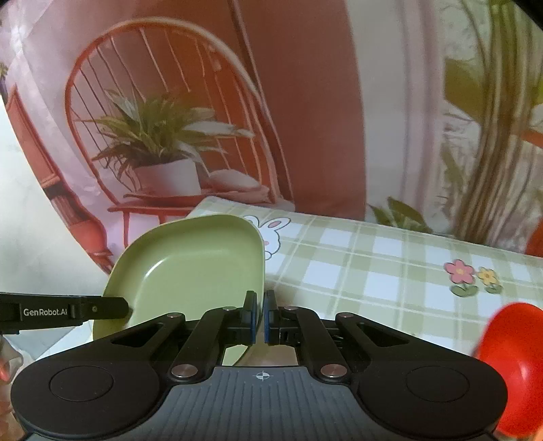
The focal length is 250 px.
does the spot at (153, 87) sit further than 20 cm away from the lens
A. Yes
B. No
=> A.
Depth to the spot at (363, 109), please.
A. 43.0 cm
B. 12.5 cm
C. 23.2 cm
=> C.
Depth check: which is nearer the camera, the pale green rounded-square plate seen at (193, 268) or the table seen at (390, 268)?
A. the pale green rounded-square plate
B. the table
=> A.
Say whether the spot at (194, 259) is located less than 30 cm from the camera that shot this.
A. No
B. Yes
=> B.
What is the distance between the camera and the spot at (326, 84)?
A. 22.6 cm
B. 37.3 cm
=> A.
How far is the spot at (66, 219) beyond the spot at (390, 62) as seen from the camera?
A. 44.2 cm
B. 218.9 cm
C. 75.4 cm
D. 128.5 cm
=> A.
